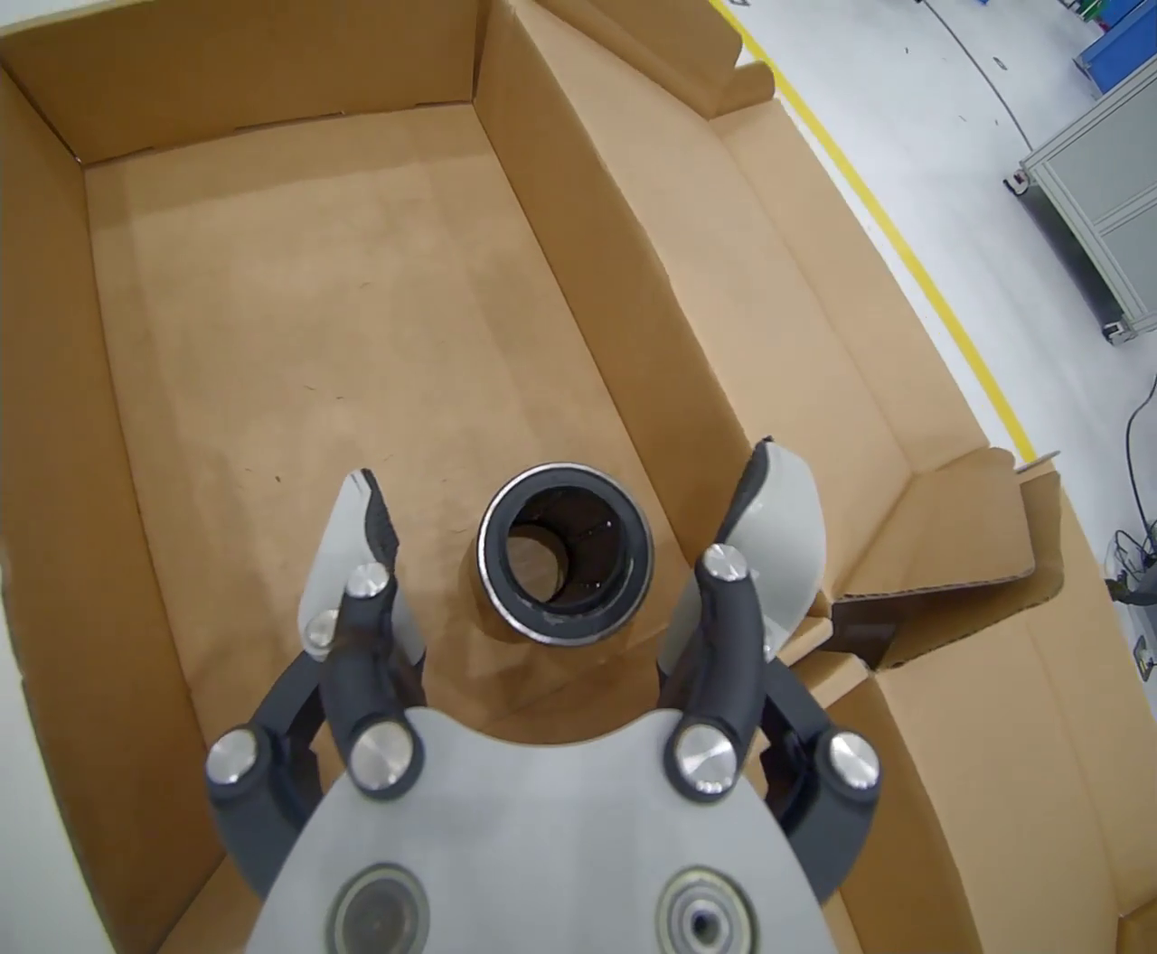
With the gripper opened to 0.1 meters, will the short black-and-metal sleeve at pixel (565, 624) fit between the fingers?
A. Yes B. No
A
Can you tell how far the short black-and-metal sleeve at pixel (565, 624) is from the camera?
A. 0.117 meters B. 0.177 meters C. 0.077 meters
A
